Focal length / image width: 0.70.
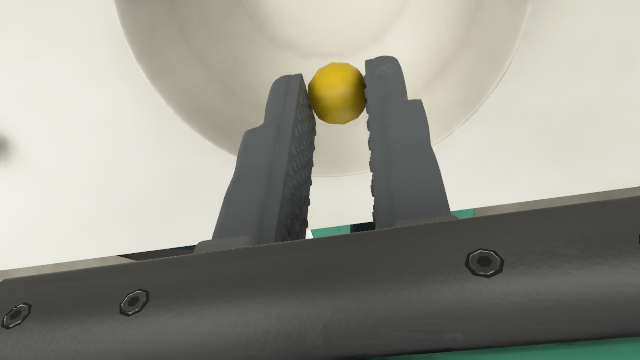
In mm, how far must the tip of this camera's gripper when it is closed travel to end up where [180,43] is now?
127

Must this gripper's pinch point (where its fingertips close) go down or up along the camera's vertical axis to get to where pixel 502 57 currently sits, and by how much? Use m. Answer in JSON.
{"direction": "up", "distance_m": 0.027}

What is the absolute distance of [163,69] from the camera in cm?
22.7

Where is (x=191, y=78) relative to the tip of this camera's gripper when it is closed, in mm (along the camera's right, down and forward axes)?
(-75, -26, 93)

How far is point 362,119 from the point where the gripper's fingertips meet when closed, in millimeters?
122

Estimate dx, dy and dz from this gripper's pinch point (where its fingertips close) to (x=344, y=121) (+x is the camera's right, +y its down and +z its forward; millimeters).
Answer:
(1, 10, -5)

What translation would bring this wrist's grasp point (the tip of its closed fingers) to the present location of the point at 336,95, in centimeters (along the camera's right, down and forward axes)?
(-0.1, 0.3, -1.3)

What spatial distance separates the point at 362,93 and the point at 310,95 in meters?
0.016

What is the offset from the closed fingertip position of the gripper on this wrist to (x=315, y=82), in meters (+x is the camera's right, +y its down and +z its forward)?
(-0.008, -0.001, -0.009)

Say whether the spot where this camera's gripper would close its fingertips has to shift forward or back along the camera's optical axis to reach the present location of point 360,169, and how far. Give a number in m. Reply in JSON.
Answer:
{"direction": "forward", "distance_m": 0.101}

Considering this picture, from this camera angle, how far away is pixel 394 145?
0.338ft

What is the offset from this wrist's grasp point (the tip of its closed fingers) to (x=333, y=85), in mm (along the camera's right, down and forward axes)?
(-2, 0, -13)

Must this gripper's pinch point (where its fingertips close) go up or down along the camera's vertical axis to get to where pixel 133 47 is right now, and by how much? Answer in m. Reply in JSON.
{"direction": "up", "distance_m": 0.033}

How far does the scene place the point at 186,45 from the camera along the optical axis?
243 millimetres

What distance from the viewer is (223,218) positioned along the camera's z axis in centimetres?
9.8

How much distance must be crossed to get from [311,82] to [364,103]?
0.059 feet

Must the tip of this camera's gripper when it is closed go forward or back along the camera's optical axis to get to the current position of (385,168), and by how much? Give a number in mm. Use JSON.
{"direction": "back", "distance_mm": 51}

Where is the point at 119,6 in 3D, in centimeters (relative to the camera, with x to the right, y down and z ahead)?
(-8.8, -7.6, 19.8)

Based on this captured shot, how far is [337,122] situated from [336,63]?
18 mm

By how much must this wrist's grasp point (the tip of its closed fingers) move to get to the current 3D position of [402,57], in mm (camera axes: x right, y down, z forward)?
(42, -42, 114)
